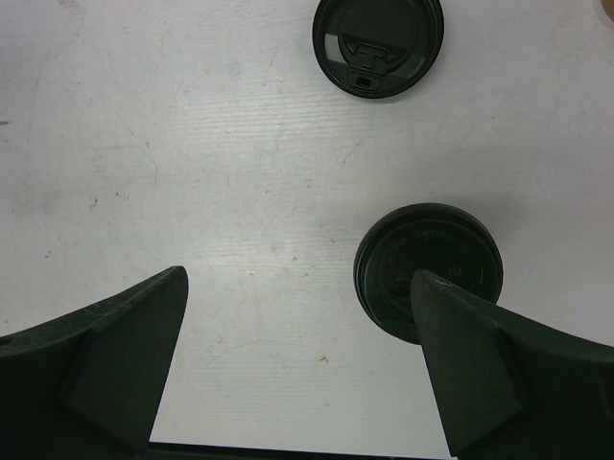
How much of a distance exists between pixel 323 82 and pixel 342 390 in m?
0.279

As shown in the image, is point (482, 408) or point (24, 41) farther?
point (24, 41)

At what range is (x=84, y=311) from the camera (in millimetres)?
96

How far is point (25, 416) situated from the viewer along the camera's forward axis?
63mm

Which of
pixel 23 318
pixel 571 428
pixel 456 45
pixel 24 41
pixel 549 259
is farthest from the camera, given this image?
pixel 23 318

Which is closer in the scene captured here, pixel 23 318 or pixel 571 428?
pixel 571 428

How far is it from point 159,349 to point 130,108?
0.902 ft

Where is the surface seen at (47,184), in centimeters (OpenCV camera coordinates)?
(-24.7, -4.2, 35.8)

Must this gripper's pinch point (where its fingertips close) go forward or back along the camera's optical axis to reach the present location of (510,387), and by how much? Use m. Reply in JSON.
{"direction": "back", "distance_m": 0.071}

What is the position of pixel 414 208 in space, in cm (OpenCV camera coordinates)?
(6.6, -1.2, 22.7)

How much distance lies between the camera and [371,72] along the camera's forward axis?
0.283 metres

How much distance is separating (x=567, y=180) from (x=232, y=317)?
0.307 metres

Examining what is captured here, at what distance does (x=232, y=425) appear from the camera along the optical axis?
1.276 feet

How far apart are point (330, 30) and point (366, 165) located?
0.347ft

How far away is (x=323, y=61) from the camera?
279 mm

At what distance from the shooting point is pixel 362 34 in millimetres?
278

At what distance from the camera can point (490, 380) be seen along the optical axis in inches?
3.40

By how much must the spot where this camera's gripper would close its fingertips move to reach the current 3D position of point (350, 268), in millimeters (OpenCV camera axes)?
(43, 16, 183)

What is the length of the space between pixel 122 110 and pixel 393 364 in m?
0.335

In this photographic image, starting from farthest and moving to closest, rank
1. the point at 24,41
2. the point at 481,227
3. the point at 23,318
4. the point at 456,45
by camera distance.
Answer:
the point at 23,318
the point at 24,41
the point at 456,45
the point at 481,227

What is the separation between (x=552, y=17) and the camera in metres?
0.269

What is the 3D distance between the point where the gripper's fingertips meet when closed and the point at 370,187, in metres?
0.183

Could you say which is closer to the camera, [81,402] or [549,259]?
[81,402]

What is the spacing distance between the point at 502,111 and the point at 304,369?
0.281m

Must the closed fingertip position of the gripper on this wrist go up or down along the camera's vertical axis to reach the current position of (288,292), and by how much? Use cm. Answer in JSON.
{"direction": "down", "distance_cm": 4.0}

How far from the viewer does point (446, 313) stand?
0.368 feet

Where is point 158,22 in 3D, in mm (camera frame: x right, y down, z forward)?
(-121, -171, 310)
